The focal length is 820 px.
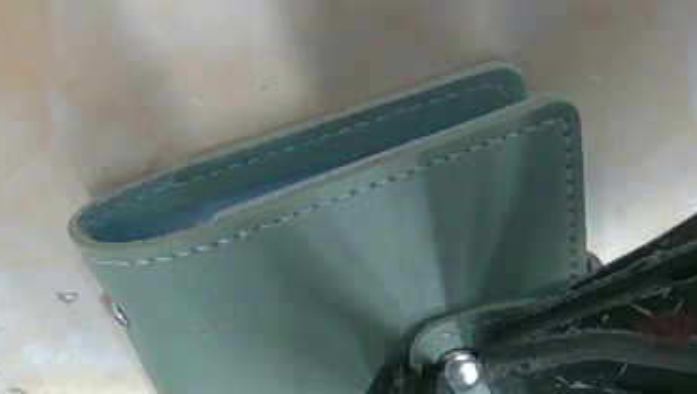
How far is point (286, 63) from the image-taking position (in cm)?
12.7

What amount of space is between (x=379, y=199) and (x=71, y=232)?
0.047 metres

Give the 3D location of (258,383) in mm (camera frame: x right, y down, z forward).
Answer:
(-15, 32, 141)

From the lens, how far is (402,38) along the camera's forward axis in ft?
0.424

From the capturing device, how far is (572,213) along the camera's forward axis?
0.136 m

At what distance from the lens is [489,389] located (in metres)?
0.146

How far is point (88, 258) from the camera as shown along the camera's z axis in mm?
125

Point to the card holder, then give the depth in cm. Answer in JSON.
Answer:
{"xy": [317, 288], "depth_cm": 13.3}

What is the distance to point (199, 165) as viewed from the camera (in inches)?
5.12

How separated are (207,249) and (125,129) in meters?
0.022

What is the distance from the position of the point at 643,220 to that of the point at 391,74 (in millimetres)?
63

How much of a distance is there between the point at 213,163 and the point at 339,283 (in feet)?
0.090

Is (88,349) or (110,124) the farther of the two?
(88,349)

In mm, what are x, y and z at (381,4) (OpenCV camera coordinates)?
(5, -28, 126)

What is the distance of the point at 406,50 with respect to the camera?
0.428 feet

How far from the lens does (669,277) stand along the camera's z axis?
9.8cm

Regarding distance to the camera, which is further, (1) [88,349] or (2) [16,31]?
(1) [88,349]
